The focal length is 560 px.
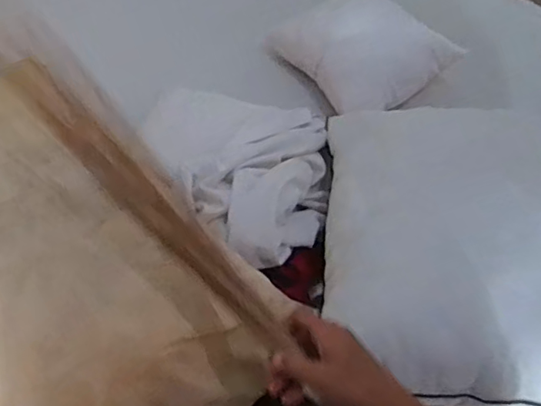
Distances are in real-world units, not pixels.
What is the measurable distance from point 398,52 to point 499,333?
2.040 feet

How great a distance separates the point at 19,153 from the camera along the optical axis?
2.139 ft

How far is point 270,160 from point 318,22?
419 millimetres

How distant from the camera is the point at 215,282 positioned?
0.497 meters

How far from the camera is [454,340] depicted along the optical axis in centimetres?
57.0

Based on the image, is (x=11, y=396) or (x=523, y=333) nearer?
(x=11, y=396)

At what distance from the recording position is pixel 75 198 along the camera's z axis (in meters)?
0.630

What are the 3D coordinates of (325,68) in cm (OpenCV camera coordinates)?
(9.8, -24.8, 107.6)

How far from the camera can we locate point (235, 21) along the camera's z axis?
1240mm

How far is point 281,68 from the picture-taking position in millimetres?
1151

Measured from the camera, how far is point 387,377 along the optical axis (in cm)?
44.9

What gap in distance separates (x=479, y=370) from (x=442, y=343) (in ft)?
0.140

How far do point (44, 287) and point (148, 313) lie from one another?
0.359 feet

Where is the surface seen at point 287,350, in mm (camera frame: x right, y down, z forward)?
(13, 127, 478)

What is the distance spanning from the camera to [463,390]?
1.878ft

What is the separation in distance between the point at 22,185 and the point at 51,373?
8.74 inches

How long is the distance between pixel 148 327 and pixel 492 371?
0.346m

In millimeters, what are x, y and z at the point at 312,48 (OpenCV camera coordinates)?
(74, -288, 1091)

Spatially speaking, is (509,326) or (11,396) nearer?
(11,396)

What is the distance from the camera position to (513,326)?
57.6 centimetres
